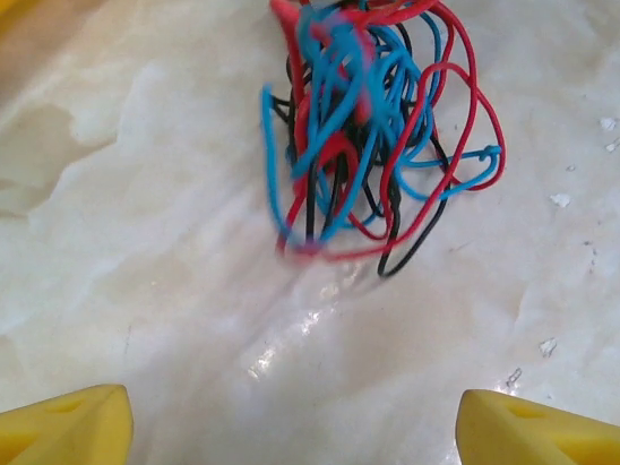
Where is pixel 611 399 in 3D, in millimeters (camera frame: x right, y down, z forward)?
(92, 51, 136)

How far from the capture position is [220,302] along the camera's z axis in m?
0.124

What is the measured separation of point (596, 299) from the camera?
0.150 meters

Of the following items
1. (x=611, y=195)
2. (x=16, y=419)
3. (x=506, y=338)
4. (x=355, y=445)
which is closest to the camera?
(x=16, y=419)

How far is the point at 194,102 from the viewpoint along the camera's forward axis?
5.81 inches

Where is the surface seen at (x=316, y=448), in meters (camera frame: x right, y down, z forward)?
(0.002, 0.057, 0.114)

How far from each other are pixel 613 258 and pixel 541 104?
65 mm

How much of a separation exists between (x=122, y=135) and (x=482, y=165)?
0.402 feet

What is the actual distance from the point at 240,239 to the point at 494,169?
0.093 m

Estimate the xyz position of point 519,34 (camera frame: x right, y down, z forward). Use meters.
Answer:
(0.088, -0.083, 0.193)

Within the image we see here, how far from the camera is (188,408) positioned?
0.366 ft

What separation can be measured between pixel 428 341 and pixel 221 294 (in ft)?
0.204

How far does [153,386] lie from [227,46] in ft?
0.383

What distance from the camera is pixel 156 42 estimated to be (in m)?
0.154

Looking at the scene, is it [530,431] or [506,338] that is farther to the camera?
[506,338]

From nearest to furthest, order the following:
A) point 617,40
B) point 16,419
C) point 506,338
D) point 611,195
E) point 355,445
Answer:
point 16,419 < point 355,445 < point 506,338 < point 611,195 < point 617,40

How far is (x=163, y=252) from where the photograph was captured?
12.6 cm

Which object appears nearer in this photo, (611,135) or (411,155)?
(411,155)

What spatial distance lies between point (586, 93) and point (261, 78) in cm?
13.3

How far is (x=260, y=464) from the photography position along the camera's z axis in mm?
110

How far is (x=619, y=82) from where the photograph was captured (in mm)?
194

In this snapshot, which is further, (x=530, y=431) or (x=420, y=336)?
(x=420, y=336)

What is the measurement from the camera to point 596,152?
17.5 centimetres
